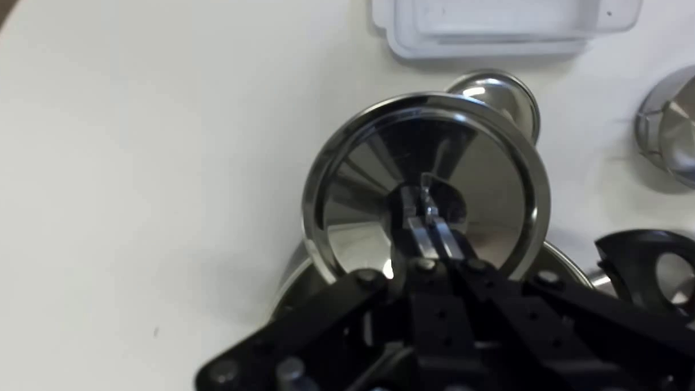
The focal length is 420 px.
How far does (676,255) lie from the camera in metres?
0.268

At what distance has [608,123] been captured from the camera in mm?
350

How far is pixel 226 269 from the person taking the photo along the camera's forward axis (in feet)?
1.303

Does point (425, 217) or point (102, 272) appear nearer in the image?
point (425, 217)

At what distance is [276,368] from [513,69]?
0.324 meters

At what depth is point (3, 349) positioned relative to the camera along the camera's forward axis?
1.399 feet

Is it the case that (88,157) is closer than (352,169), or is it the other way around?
(352,169)

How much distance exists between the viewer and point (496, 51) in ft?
1.068

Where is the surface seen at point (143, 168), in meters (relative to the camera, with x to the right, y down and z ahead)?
(-0.180, -0.024, 0.371)

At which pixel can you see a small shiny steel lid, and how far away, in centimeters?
(495, 188), 16.9 centimeters

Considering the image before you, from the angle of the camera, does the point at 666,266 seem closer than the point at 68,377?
Yes

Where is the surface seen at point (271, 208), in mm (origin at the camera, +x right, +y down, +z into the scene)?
(-69, 12, 379)

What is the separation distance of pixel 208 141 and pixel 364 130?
0.229 m

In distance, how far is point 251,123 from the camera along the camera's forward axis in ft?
1.172

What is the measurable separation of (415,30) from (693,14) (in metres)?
0.214

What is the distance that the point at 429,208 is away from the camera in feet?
0.542

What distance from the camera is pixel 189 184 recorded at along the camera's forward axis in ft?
1.227

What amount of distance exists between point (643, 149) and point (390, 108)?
0.281 metres
